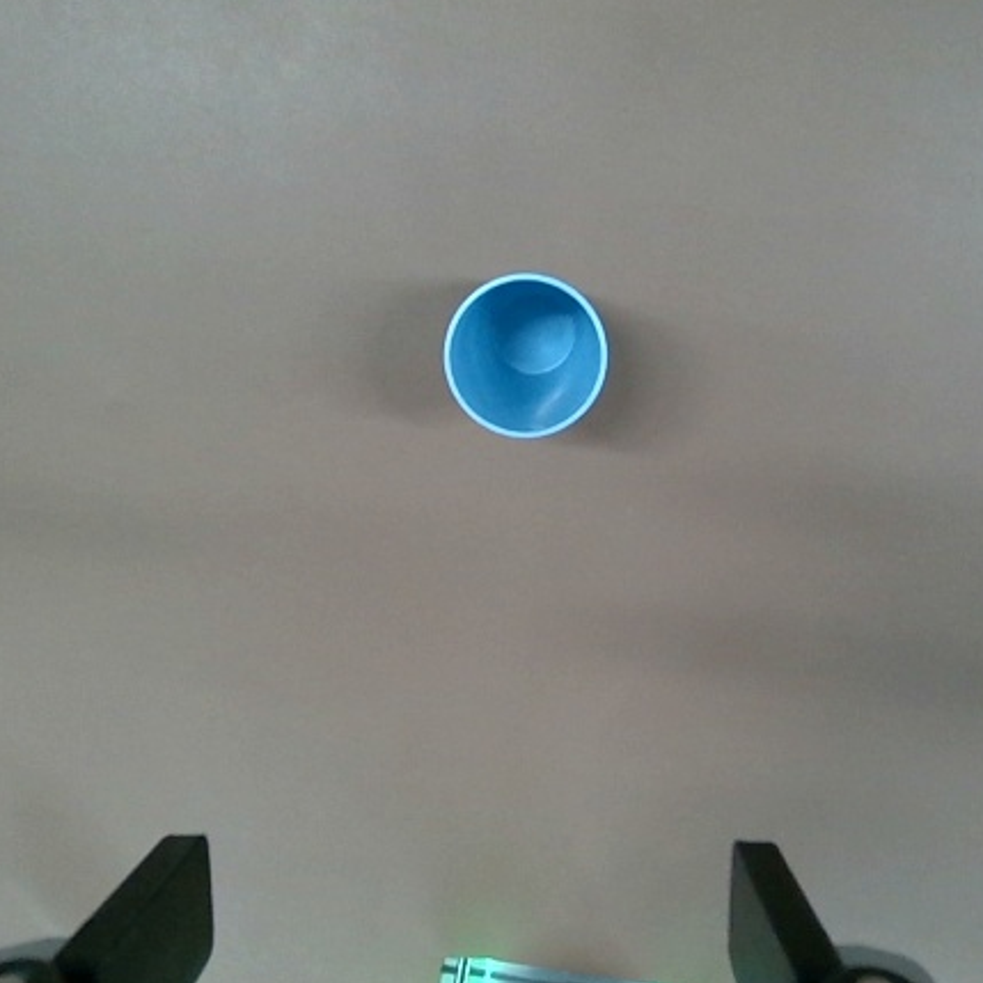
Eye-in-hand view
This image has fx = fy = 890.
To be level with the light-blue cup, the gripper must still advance 0.375 m.
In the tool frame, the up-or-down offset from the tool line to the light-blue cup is 0.133 m up.
